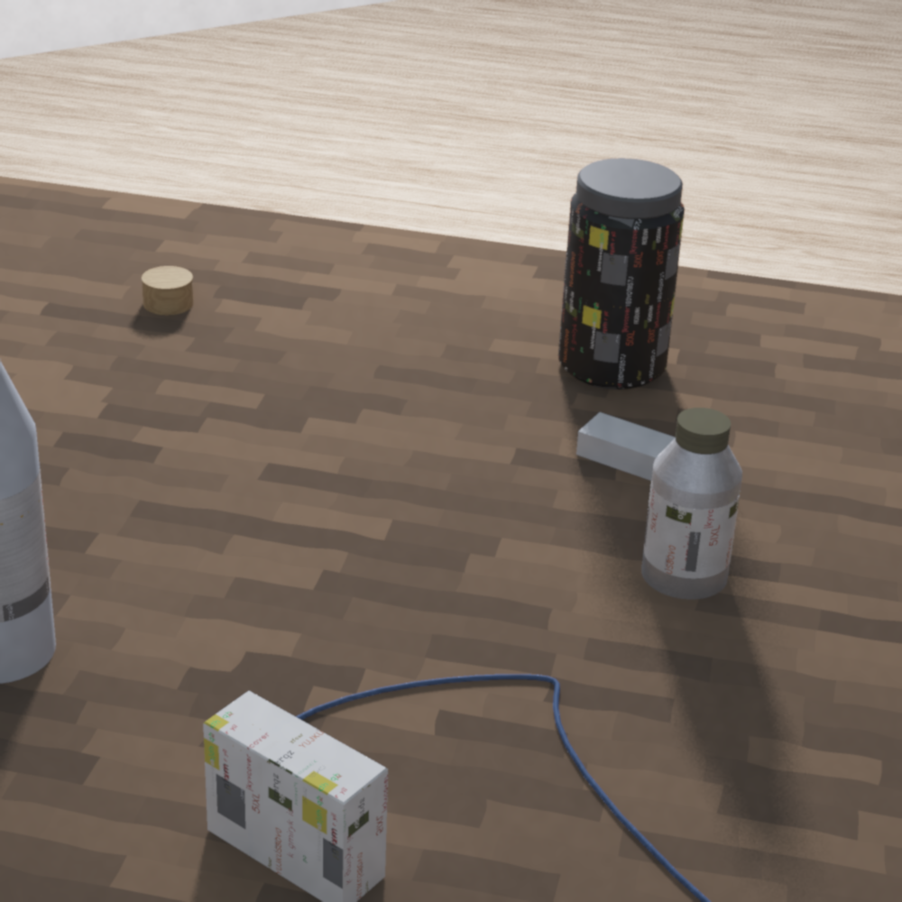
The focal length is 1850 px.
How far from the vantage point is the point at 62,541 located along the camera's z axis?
109.9 centimetres

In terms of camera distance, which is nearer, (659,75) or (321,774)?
(321,774)

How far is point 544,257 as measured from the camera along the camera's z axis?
1.454 m

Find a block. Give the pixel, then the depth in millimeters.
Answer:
(621, 445), 1184 millimeters

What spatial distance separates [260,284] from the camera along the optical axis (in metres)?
1.395

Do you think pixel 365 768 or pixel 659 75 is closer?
pixel 365 768

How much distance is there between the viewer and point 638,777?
37.10 inches

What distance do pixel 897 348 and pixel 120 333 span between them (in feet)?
1.845

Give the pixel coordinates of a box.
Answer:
[296,799]

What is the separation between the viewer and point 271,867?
875 millimetres

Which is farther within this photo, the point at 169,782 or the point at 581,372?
the point at 581,372

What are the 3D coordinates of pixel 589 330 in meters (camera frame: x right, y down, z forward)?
(0.094, -0.082, 1.257)

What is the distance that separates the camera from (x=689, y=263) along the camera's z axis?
329.7cm

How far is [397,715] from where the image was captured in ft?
3.201

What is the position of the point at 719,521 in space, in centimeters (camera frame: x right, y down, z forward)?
(15.2, 4.0, 104.9)

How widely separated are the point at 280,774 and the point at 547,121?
10.288 ft

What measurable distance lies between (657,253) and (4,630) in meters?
0.503

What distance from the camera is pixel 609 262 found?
122.5 cm

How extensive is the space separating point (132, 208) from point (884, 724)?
790 millimetres
